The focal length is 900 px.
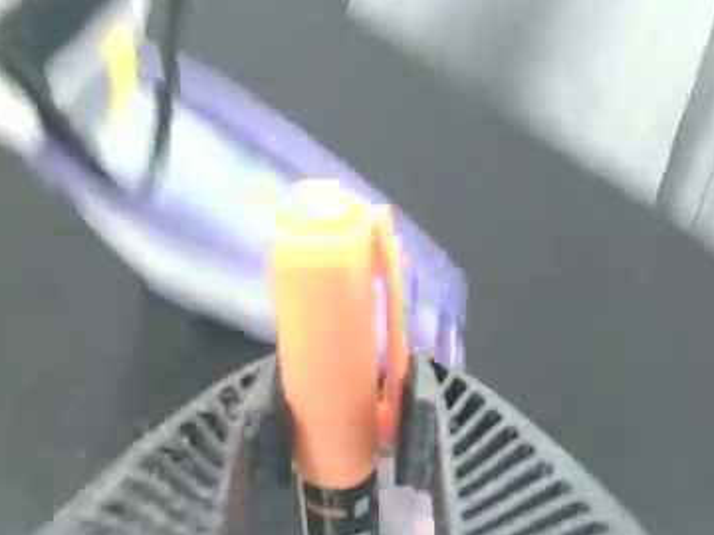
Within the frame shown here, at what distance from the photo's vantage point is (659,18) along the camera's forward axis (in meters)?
0.594

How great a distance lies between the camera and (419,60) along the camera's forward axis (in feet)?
1.729

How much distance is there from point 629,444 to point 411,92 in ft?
0.753

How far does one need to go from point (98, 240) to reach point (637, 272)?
0.265m

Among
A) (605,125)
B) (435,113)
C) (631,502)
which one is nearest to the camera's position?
(631,502)

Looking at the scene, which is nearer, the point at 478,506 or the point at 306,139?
the point at 478,506

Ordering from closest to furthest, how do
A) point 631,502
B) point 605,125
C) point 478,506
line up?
point 478,506
point 631,502
point 605,125

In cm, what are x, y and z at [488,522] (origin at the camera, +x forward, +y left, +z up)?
(9.3, -1.4, -2.6)

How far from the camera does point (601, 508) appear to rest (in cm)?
9.3

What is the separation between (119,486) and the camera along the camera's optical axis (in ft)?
0.324

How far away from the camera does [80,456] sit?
35.7cm

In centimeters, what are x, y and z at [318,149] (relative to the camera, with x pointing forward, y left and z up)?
(47.2, 2.0, 6.2)

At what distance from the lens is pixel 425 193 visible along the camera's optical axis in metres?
0.465

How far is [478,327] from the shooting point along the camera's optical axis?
42.0 centimetres

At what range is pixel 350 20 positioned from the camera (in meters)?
0.538

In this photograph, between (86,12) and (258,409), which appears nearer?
(258,409)

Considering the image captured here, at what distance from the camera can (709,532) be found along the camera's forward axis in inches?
14.84

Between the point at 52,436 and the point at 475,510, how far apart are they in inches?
11.74

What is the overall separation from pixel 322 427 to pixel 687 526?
0.991ft

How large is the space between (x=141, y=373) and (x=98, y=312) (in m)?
0.037

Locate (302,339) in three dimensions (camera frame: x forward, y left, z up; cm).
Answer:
(11.8, 0.7, -0.9)

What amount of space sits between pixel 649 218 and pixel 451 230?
0.373 ft

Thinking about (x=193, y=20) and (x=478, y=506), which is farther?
(x=193, y=20)
